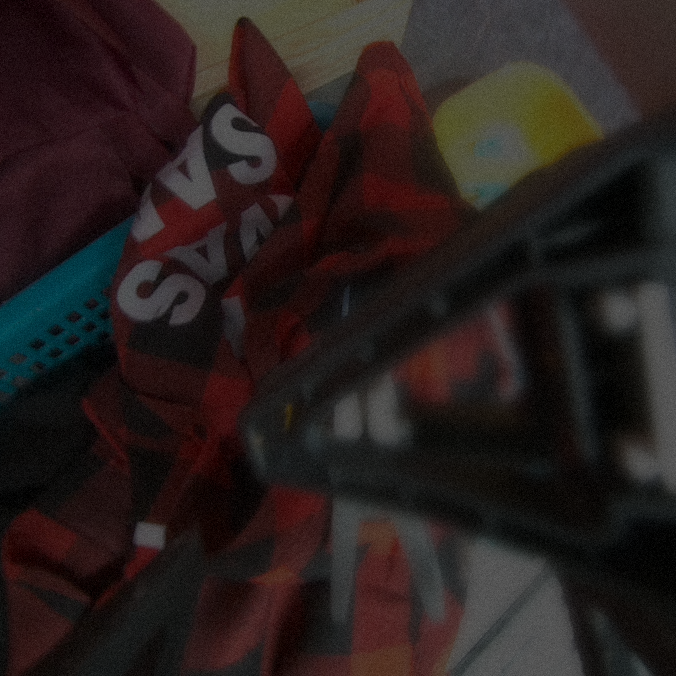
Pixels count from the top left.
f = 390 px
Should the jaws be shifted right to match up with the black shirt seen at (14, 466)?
nope
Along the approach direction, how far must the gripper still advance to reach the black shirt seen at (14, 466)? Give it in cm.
around 6.7 centimeters
